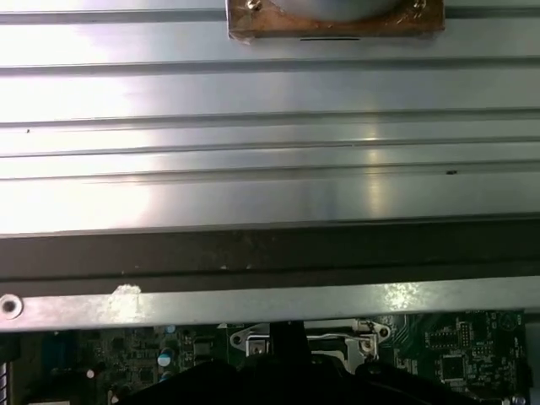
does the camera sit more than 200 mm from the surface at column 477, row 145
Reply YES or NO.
YES

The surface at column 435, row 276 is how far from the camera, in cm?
6.8 cm

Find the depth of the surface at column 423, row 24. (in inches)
9.5 in

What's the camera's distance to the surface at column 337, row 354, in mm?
206 mm

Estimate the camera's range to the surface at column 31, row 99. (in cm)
23.9 cm

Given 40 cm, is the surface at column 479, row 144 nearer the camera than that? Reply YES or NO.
YES

